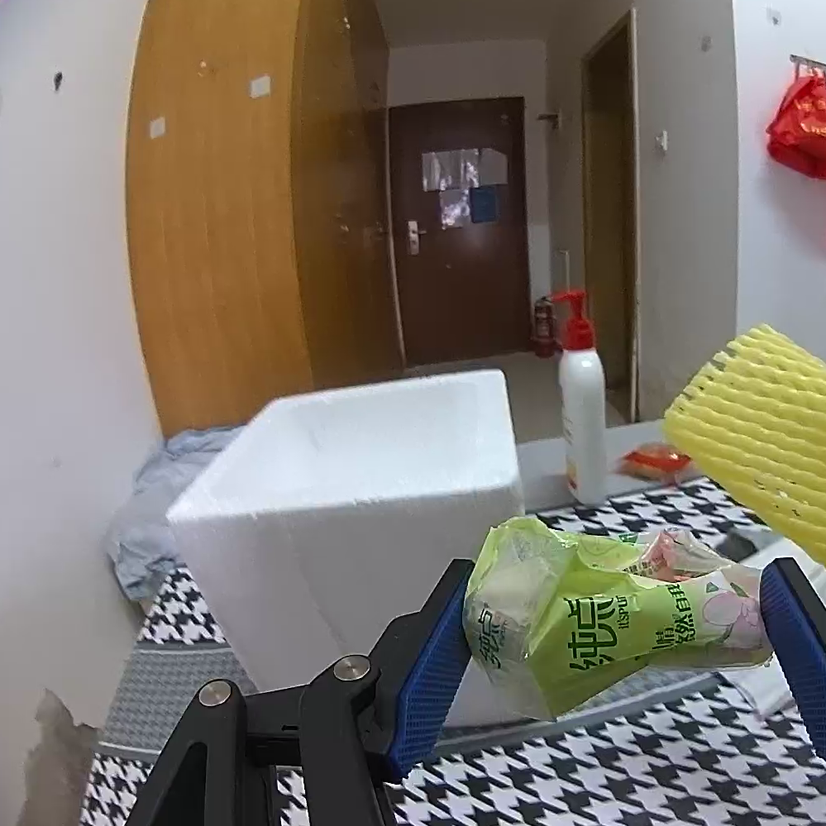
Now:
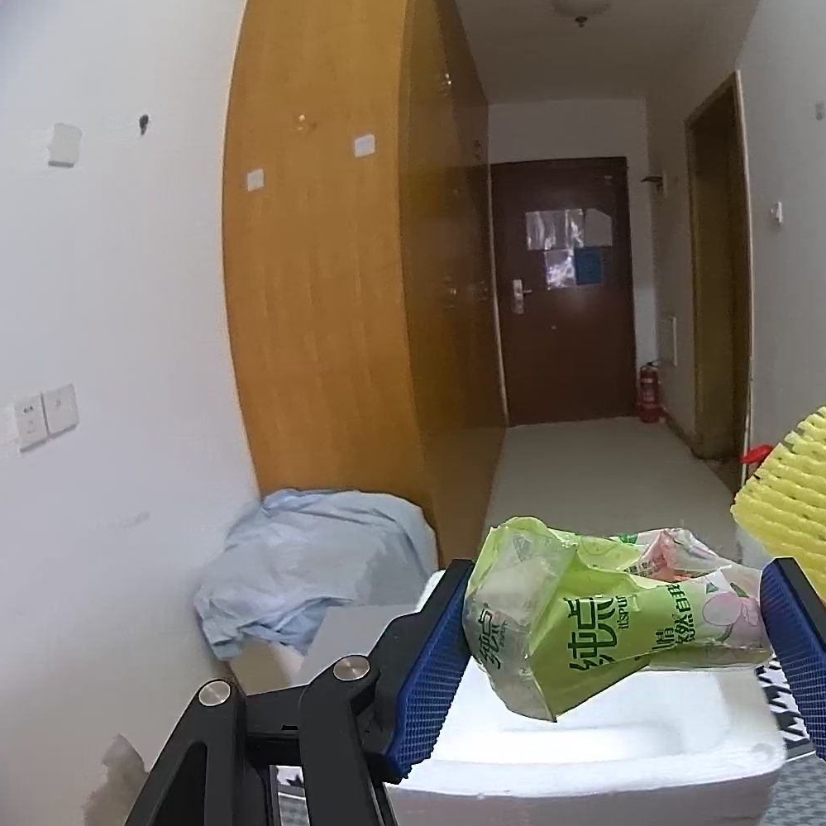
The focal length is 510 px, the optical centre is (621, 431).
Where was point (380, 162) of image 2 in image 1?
[275, 101]
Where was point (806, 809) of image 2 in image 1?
hidden
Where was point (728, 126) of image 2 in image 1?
[622, 62]
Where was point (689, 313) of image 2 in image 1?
[580, 246]
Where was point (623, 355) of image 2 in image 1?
[517, 291]
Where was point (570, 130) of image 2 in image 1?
[469, 71]
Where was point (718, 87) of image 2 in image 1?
[614, 25]
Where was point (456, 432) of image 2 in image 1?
[349, 366]
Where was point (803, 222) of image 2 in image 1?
[686, 148]
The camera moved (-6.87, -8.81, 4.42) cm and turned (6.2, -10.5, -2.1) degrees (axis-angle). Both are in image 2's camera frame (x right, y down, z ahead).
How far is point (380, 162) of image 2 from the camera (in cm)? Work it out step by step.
Same point in image 1: (275, 101)
Lens distortion: too large to triangulate
Depth by eye ≈ 111.2 cm
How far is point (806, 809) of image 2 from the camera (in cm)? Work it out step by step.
Same point in image 1: hidden, so can't triangulate
Depth by eye ≈ 26.5 cm
